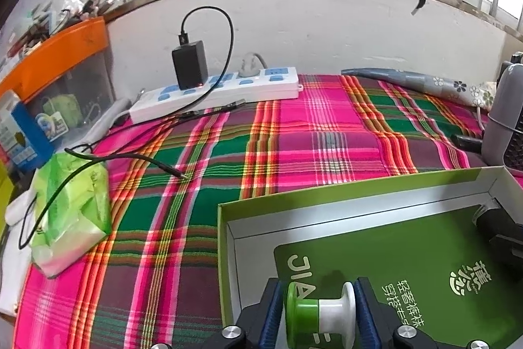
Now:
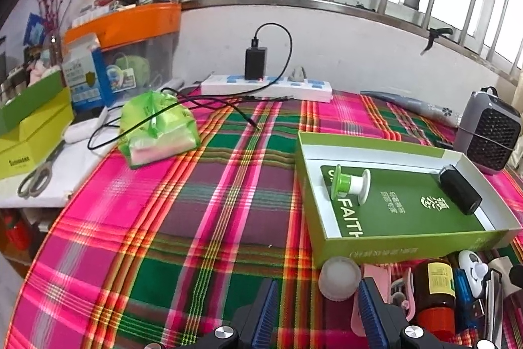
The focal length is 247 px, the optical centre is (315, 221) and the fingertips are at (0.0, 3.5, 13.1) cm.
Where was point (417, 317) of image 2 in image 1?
out of view
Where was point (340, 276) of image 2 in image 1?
out of view
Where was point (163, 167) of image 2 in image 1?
[76, 276]
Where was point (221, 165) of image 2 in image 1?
[133, 269]
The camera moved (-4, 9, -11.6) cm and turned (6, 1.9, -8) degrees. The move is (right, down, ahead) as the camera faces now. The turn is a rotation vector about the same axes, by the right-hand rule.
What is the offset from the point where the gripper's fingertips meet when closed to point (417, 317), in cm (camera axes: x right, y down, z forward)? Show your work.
Match in image 1: out of view, so can't triangulate
Estimated depth ≈ 14.5 cm
Right of the camera ≈ 6.8 cm
Down from the camera ≈ 6.4 cm
From the fingertips = (right, down, depth) − fingertips = (6.8, 6.4, 14.5) − (0.0, 3.5, 13.1) = (6.8, 2.9, 1.4) cm
Between the fingers? no
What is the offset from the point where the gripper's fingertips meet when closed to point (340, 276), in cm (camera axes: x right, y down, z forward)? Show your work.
Match in image 1: out of view, so can't triangulate
Estimated depth ≈ 15.8 cm
Right of the camera = (x − centre x) × depth ÷ focal length = (340 − 315) × 15.8 ÷ 247 = 1.6 cm
Down from the camera = (y − centre y) × depth ÷ focal length = (276 − 221) × 15.8 ÷ 247 = 3.5 cm
From the fingertips = (right, down, depth) − fingertips = (1.6, 3.5, 15.8) − (0.0, 3.5, 13.1) = (1.6, 0.0, 2.7) cm
Between the fingers? no
